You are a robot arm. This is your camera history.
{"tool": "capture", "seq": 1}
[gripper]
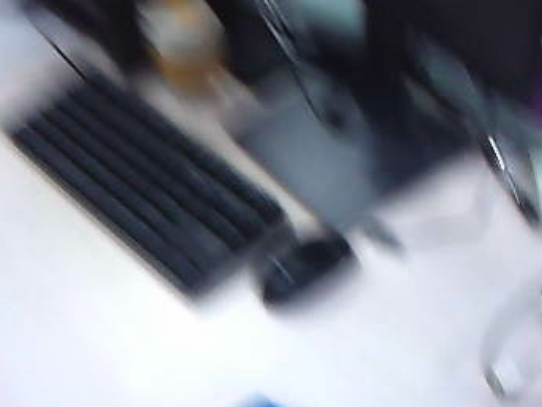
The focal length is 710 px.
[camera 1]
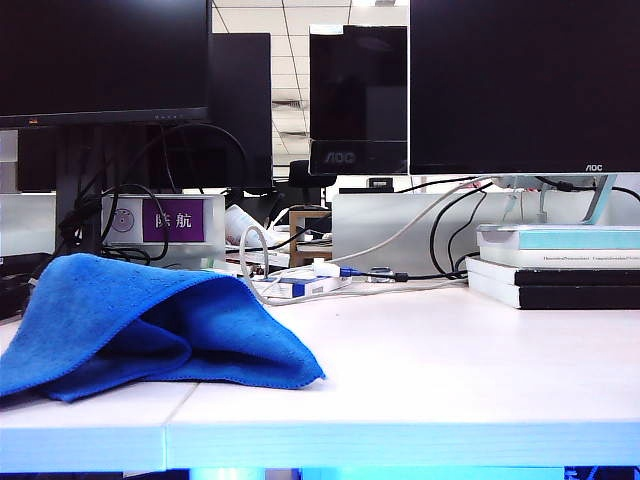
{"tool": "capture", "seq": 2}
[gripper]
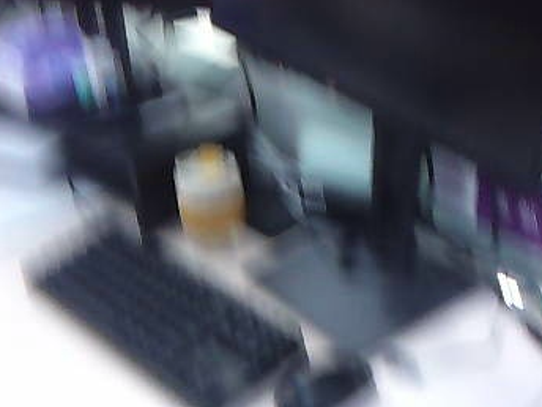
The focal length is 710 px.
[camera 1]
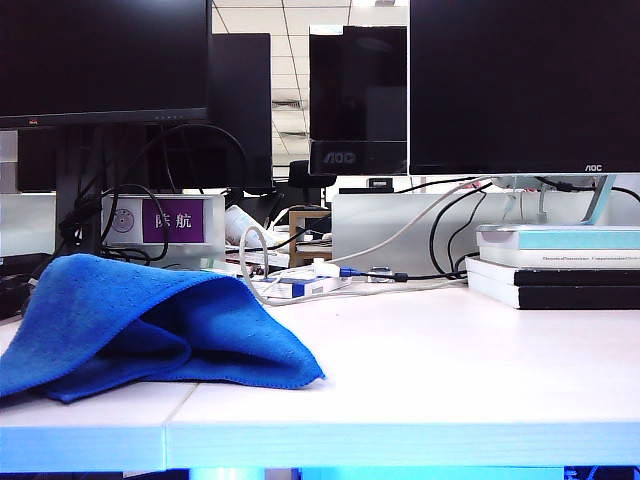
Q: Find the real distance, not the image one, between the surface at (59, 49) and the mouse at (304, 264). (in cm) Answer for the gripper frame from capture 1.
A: 52.3
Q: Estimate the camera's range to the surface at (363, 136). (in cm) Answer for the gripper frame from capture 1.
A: 85.9
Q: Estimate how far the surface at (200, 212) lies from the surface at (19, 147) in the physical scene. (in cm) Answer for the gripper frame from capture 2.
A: 38.6
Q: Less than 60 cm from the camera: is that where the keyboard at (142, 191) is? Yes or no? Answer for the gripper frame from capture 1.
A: No
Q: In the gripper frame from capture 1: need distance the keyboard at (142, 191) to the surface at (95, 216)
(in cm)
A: 5.6
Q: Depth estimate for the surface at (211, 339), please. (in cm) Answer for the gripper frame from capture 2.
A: 79.1
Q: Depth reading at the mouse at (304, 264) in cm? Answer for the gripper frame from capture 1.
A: 71.9
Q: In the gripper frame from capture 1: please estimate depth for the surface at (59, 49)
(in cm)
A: 102.4
